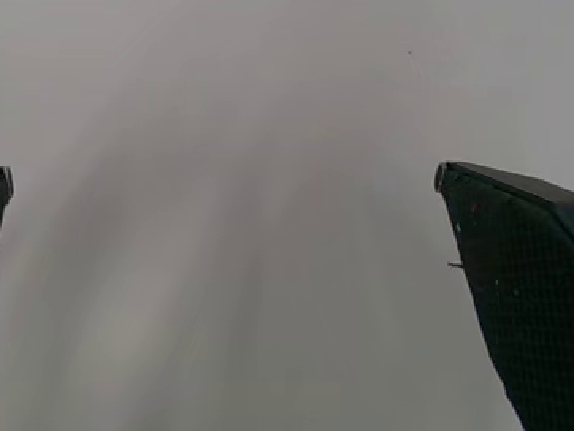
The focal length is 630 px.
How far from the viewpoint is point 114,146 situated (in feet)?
0.562

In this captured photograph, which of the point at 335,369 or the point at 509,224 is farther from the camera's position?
the point at 335,369

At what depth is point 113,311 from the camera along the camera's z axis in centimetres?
14.0

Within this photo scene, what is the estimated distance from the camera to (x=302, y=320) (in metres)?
0.147

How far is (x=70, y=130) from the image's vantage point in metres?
0.171

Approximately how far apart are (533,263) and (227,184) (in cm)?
9.9

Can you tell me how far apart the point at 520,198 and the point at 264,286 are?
7.7 cm

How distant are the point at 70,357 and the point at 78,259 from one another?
2.5 centimetres

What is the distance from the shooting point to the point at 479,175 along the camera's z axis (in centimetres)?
9.8

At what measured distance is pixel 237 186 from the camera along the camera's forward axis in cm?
16.9

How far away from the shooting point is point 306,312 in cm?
14.8

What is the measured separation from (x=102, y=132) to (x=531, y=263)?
0.126 meters

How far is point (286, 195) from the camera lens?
0.169 m

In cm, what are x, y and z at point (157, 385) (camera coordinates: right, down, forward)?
(-2.7, 3.6, 13.2)

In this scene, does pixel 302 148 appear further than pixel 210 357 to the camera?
Yes

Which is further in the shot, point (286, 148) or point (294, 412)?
point (286, 148)

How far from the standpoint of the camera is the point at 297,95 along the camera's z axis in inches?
7.71

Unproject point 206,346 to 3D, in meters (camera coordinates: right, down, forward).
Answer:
(-0.018, 0.029, 0.140)

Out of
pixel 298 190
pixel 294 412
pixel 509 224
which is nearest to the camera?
pixel 509 224

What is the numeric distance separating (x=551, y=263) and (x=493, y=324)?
1.6 centimetres

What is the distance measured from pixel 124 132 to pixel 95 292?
0.176ft

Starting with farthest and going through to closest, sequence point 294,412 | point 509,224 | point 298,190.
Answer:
point 298,190 > point 294,412 > point 509,224

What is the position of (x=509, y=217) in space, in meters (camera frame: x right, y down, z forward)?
(0.029, 0.000, 0.088)
